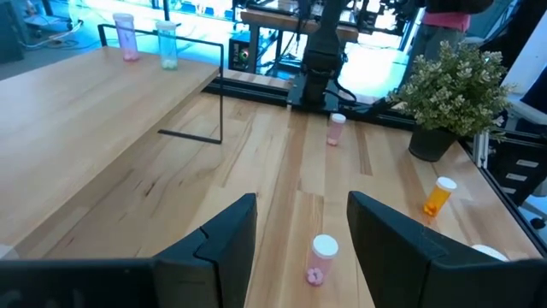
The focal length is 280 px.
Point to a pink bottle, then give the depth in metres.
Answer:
(323, 256), 0.280 metres

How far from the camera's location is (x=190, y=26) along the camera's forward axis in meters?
3.73

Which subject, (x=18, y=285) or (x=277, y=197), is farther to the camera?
(x=277, y=197)

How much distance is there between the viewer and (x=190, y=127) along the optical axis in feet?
1.84

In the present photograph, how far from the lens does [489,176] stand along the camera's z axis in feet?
1.81

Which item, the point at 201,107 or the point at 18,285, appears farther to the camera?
the point at 201,107

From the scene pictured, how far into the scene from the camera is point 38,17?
3361 millimetres

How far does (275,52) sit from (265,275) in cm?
282.3

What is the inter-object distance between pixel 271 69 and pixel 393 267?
2.83 m

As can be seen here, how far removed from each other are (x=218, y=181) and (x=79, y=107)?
8.31 inches

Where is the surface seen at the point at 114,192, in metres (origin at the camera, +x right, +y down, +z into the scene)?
(-0.230, 0.051, 0.391)

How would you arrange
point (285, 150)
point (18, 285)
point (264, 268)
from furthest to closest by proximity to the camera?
point (285, 150) → point (264, 268) → point (18, 285)

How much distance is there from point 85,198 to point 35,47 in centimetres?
399.6

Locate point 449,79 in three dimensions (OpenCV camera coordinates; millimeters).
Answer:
(289, -128, 459)

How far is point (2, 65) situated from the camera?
2581mm

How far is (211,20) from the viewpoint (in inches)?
154.37

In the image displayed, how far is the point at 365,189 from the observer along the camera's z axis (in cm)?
46.9

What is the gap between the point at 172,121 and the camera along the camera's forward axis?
56.8 centimetres
